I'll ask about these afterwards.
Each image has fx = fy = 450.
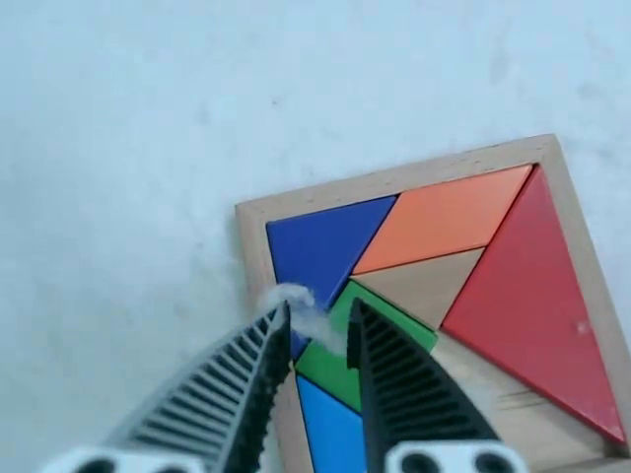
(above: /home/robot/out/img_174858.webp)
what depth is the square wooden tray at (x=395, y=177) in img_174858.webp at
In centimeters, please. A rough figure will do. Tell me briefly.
Depth: 15 cm.
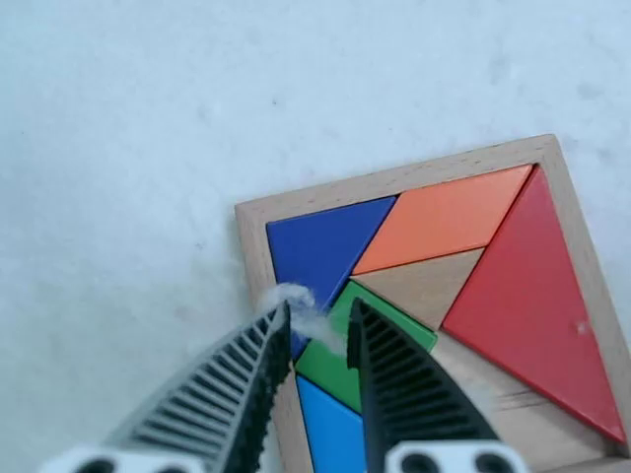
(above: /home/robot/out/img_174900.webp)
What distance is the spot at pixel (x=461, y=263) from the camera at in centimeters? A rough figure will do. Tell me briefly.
Depth: 14 cm.
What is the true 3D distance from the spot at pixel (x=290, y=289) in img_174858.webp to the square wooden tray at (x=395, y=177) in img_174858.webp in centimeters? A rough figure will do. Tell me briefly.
I'd say 5 cm.
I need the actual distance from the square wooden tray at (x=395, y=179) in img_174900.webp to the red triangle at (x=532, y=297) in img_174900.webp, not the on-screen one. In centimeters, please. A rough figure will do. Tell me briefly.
Close to 6 cm.
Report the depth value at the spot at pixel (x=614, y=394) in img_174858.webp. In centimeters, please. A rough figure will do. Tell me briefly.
The depth is 14 cm.
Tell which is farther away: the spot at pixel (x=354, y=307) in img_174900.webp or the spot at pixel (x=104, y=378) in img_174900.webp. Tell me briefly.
The spot at pixel (x=104, y=378) in img_174900.webp, it's more distant.
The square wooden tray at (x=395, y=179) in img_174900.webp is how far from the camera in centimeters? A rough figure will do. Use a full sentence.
The square wooden tray at (x=395, y=179) in img_174900.webp sits about 15 cm away.
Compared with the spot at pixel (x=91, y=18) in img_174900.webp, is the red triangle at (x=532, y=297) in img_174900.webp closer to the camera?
Yes
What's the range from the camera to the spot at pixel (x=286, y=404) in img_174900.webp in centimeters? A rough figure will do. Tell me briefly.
About 14 cm.
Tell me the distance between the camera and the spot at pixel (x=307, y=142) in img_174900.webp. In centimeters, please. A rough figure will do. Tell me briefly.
It's roughly 16 cm from the lens.
